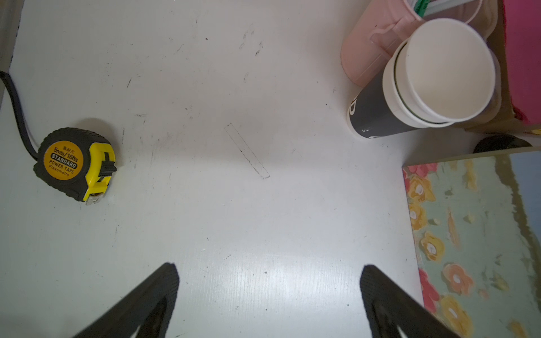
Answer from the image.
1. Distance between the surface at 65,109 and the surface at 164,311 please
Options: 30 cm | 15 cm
30 cm
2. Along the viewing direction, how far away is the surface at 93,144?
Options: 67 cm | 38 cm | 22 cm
22 cm
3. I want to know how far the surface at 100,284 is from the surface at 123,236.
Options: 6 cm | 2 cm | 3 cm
6 cm
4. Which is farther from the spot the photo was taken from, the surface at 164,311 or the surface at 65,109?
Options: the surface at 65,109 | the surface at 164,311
the surface at 65,109
